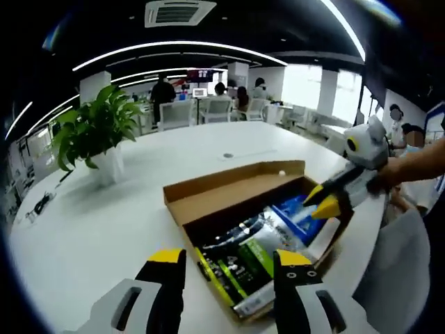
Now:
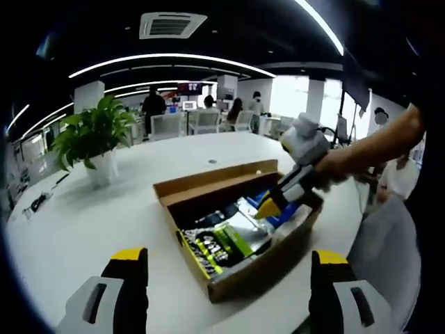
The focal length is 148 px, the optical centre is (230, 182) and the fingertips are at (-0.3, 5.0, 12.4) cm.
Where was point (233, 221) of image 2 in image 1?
[259, 236]
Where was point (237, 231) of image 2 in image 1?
[264, 248]
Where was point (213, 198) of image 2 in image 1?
[236, 211]
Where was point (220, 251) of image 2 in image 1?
[245, 273]
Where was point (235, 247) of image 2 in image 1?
[261, 268]
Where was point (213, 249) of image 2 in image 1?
[237, 271]
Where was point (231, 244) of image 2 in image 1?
[257, 265]
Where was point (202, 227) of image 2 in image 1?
[225, 245]
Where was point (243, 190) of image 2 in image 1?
[269, 197]
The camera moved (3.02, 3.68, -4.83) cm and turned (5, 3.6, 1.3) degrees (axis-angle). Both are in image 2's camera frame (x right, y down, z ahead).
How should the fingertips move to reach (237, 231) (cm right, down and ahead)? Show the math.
Same point in image 1: (264, 248)
Lens distortion: too large to triangulate
Estimated depth ≈ 25.8 cm
Right of the camera ≈ 1.3 cm
Down from the camera ≈ 8.8 cm
From the fingertips = (right, down, depth) - fingertips = (1.3, 8.8, 25.8) - (-0.3, 5.0, 12.4) = (1.6, 3.8, 13.4) cm
Would the fingertips close on that exact spot? no
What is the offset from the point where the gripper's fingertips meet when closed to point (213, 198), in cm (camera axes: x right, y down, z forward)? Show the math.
Same point in image 1: (236, 211)
Lens distortion: small
Without the rotation = (236, 211) rotated by (-5, -3.6, -1.3) degrees = (228, 225)
Shift in y = 225 - 198 = 27 px
Pixels from centre = 225 - 182 = 43 px
Depth = (focal length × move down - pixels from centre × move ahead) / shift = (148 × 3.68 - 43 × (-4.83)) / 27 = (544.64 - (-207.69)) / 27 = 752.33 / 27 = 27.9 cm
Right of the camera = (x - centre x) × depth / focal length = (213 - 230) × 27.9 / 148 = -3.2 cm
Down from the camera = (y - centre y) × depth / focal length = (198 - 182) × 27.9 / 148 = 3.0 cm
From the fingertips = (right, down, depth) - fingertips = (-3.2, 3.0, 27.9) - (-0.3, 5.0, 12.4) = (-2.9, -2.0, 15.5) cm
Would the fingertips close on that exact spot? no
